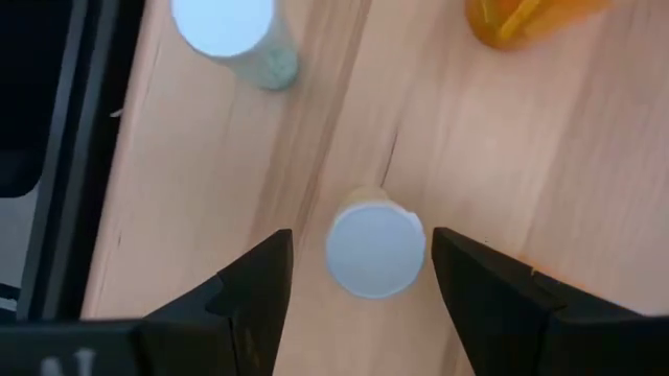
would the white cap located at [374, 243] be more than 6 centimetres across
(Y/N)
N
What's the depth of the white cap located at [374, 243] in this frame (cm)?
Maybe 8.6 centimetres.
